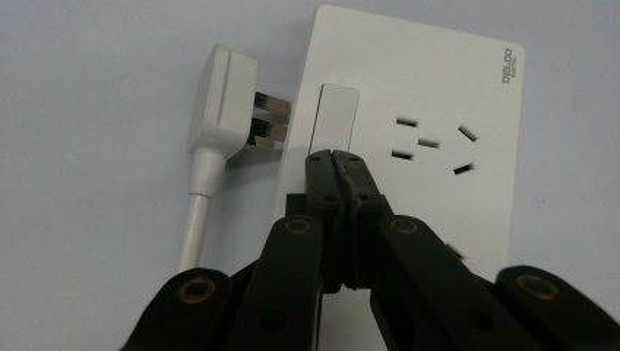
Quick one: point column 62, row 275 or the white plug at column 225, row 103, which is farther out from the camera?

Looks like point column 62, row 275.

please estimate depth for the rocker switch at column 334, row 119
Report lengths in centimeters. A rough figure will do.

That's 12 cm.

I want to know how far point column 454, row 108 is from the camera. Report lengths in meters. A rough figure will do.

Looks like 0.12 m.

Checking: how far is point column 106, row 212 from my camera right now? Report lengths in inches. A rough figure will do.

The depth is 5 in.

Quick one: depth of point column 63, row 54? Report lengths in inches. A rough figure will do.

Roughly 6 in from the viewpoint.

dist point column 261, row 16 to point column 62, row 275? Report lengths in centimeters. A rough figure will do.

I'd say 14 cm.

